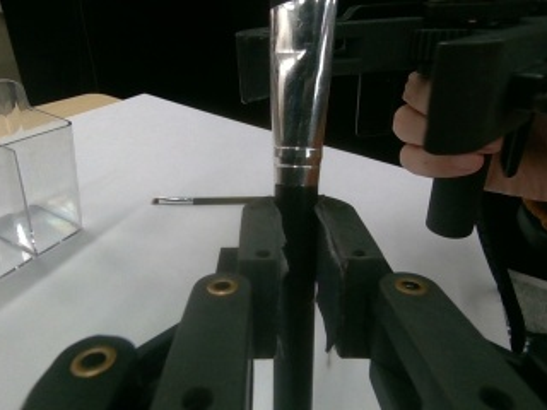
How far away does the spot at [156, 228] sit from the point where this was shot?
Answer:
approx. 29.5 centimeters
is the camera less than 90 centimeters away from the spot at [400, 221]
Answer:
yes
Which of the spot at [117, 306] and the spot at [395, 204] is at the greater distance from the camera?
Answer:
the spot at [395, 204]
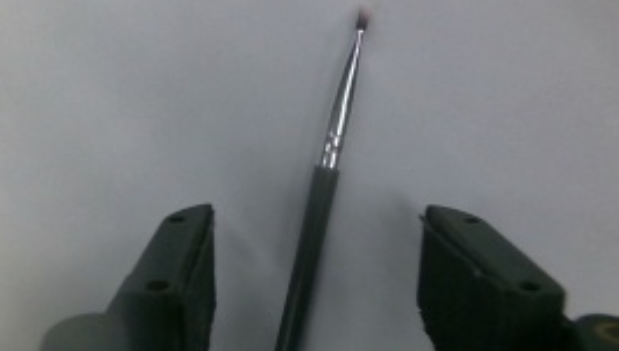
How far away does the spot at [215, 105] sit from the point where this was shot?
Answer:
approx. 11.6 centimeters
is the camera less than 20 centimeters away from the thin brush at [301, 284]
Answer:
yes
